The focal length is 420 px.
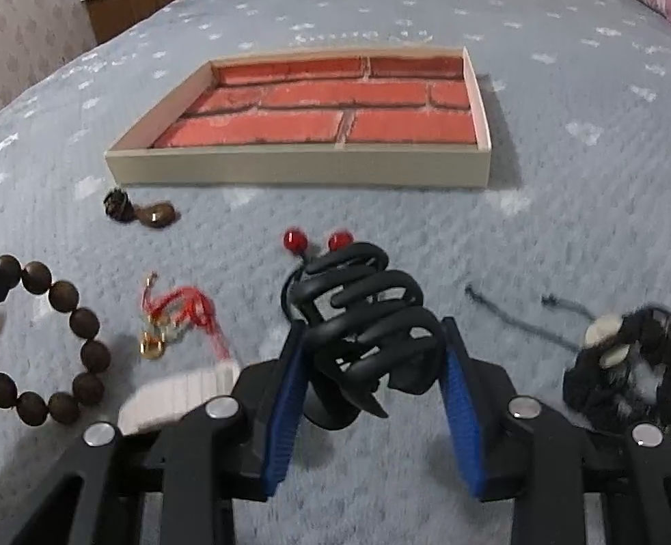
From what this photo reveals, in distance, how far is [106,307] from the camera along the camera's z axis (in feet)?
0.829

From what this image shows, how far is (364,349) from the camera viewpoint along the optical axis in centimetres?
10.0

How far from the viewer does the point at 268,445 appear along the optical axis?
0.072 metres

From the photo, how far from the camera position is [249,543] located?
5.82 inches

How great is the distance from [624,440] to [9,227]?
483 millimetres

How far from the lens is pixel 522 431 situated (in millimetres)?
68

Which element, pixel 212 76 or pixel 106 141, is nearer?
pixel 106 141

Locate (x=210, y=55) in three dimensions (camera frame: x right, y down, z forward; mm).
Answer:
(-226, -368, 640)

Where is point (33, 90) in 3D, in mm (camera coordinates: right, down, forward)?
(-740, -398, 745)

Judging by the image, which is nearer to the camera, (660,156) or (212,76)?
(660,156)

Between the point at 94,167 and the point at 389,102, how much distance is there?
1.066 feet

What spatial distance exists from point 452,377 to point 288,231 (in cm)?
18.1

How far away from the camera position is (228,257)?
0.271m

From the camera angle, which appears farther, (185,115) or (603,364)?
(185,115)

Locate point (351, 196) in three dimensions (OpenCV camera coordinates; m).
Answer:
(0.011, -0.055, 0.301)

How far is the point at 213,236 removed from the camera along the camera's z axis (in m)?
0.288

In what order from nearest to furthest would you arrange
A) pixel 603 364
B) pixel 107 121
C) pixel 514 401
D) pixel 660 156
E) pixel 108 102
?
pixel 514 401
pixel 603 364
pixel 660 156
pixel 107 121
pixel 108 102

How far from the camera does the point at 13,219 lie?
1.135 ft

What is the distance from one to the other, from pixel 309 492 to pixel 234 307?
0.117 m

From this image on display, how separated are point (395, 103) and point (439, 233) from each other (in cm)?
19.7

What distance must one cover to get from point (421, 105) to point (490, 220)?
0.181m

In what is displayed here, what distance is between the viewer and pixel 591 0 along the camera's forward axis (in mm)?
795

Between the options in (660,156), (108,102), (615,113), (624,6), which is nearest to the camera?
(660,156)
